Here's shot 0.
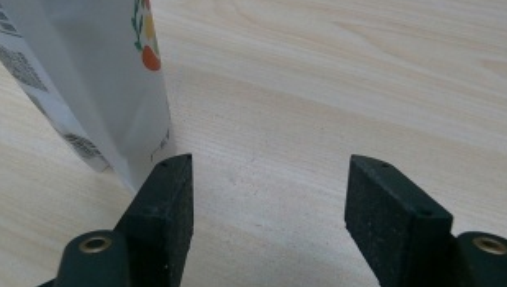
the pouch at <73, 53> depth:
8.6cm.
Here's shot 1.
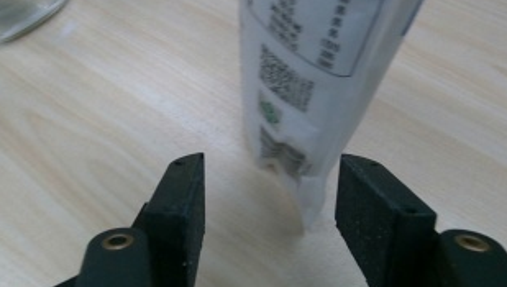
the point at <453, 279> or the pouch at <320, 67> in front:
The point at <453, 279>.
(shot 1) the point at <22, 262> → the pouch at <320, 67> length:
14.4cm.
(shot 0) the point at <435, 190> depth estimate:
16.1cm.
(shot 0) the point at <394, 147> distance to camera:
17.4cm.
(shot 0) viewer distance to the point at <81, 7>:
8.3cm.
